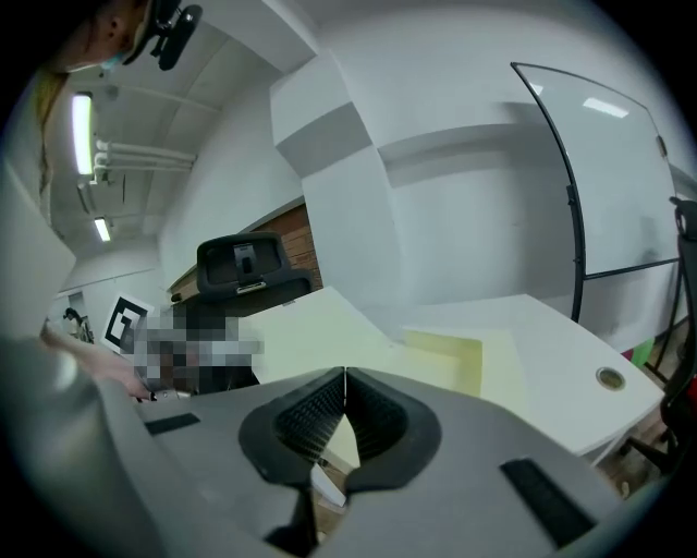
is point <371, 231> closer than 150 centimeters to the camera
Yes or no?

Yes

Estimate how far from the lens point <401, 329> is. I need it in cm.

Approx. 49.6 centimeters

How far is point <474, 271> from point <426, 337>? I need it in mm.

Approx. 560 millimeters

